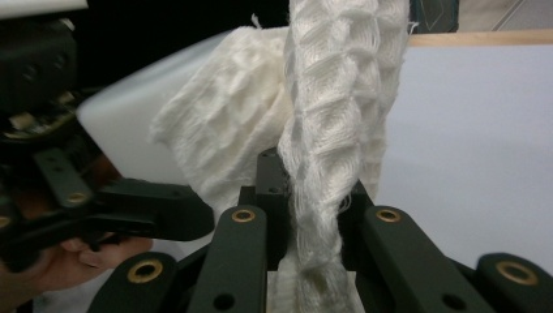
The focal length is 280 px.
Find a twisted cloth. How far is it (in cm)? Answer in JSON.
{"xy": [308, 103], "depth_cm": 7.9}
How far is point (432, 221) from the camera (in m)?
0.190
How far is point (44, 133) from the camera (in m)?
0.129
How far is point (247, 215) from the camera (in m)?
0.074
